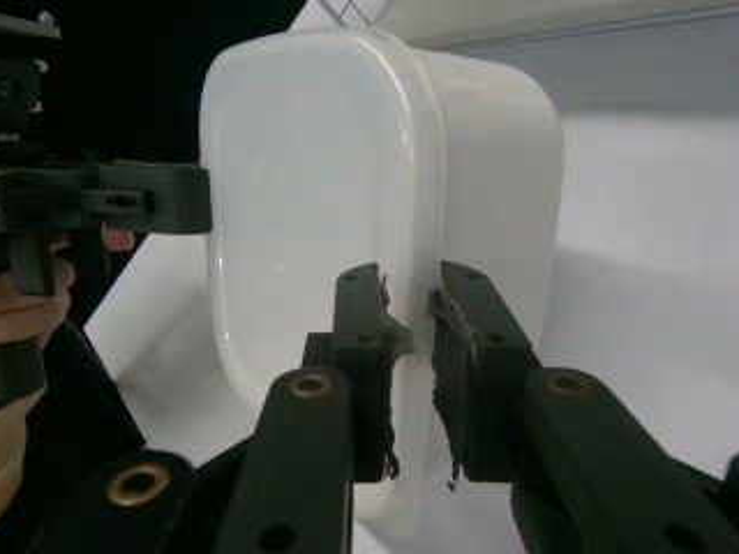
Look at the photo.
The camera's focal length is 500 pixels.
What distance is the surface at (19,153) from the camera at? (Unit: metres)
around 0.206m
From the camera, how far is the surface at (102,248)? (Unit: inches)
around 9.0in
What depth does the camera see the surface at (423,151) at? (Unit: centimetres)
around 9.9cm
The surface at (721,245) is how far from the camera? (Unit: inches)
around 6.1in
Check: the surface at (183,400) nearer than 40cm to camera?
yes
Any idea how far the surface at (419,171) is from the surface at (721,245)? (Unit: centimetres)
around 11.5cm
